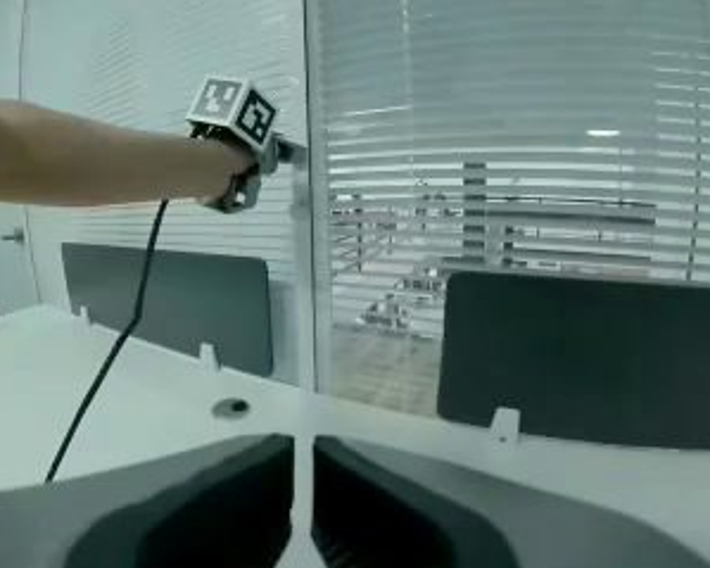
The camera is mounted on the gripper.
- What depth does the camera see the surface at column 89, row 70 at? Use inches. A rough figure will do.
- I'd say 29 in.
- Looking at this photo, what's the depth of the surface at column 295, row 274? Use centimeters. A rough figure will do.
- 64 cm.
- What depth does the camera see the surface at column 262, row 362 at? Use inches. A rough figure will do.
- Looks like 27 in.
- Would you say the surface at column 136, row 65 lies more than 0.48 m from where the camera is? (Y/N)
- Y
